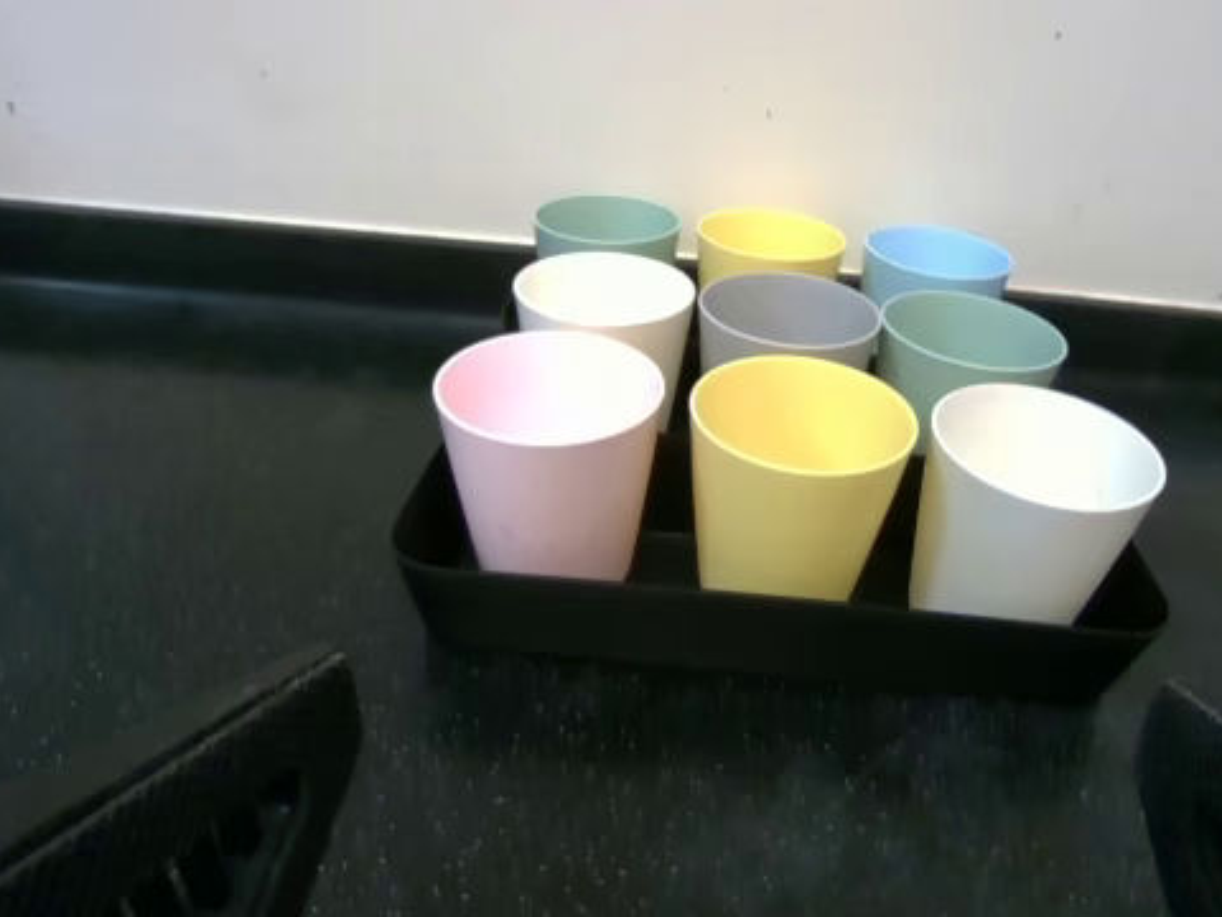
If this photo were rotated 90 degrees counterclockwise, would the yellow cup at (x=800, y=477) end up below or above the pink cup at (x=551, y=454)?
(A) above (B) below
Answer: A
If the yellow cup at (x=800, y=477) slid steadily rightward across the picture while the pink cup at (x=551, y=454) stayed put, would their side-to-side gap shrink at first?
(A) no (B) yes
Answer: A
